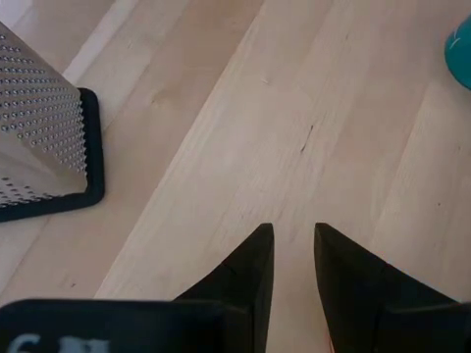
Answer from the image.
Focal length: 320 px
the box grater located at (8,128) left/right from fingers = Left by 0.112 meters.
camera range to the box grater located at (8,128) = 0.126 meters.
